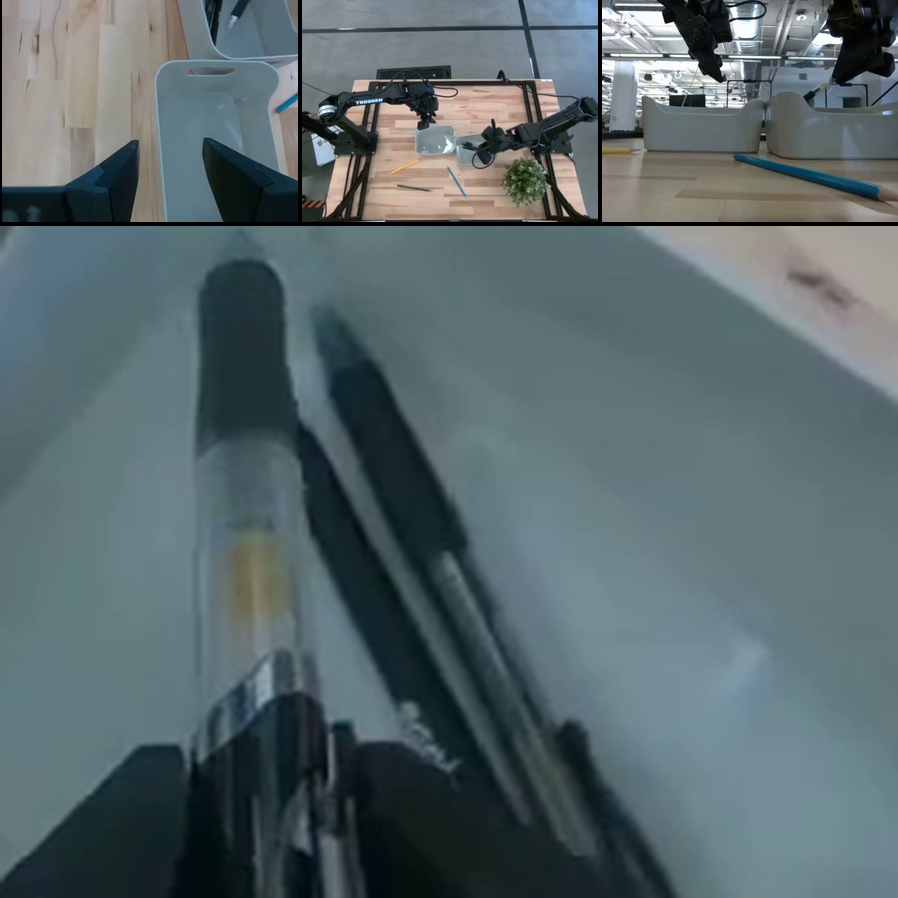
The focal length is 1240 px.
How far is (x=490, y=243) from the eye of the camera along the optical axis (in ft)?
0.66

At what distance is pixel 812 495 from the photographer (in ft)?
0.65

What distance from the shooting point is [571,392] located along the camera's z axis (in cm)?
22.1

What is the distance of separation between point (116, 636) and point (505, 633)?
7.3cm

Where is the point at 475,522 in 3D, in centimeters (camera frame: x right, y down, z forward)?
(0.4, -0.7, 23.0)

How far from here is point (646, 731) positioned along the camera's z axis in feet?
0.72

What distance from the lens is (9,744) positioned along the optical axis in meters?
0.23

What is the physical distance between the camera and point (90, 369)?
232 mm

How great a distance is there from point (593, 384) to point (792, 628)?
51 millimetres

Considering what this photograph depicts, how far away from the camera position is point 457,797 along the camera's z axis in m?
0.10

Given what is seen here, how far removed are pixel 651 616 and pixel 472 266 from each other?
0.219 ft

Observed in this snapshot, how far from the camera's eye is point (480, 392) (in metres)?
0.23

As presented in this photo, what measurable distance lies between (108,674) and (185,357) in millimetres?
64

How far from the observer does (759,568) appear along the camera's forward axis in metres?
0.22

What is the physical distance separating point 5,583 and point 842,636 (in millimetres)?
149

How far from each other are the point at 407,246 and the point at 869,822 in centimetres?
11.9

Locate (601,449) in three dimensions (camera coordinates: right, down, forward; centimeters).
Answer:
(2.5, -1.9, 22.5)

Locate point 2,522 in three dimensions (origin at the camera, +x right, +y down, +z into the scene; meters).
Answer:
(-0.089, -0.008, 0.237)
